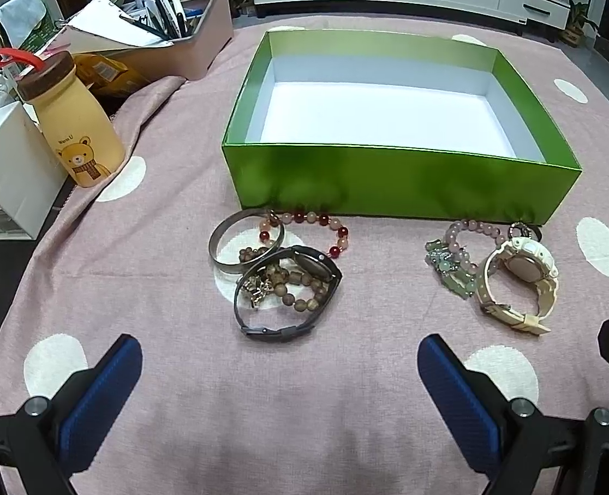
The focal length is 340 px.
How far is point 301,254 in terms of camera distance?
0.22m

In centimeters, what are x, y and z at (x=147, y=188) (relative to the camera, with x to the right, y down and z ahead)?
(-15.1, -5.7, 29.6)

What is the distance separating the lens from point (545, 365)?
0.19 meters

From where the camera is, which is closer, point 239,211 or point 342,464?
point 342,464

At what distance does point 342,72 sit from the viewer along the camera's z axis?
357 millimetres

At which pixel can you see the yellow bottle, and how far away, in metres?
(77, 123), 0.250 metres

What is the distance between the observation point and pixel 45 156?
277mm

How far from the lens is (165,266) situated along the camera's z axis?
0.820 feet

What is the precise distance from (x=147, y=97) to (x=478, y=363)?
0.44 meters

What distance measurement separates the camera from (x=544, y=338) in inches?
7.93

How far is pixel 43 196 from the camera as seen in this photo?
0.28m

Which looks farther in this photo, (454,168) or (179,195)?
(179,195)

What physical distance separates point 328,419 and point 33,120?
0.41 metres

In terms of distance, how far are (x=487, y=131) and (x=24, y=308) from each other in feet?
1.62

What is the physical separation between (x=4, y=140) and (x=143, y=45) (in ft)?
0.67

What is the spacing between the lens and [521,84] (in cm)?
26.3

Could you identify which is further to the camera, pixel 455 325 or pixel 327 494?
pixel 455 325

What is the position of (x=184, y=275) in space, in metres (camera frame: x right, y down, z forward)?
(-0.091, 0.022, 0.245)
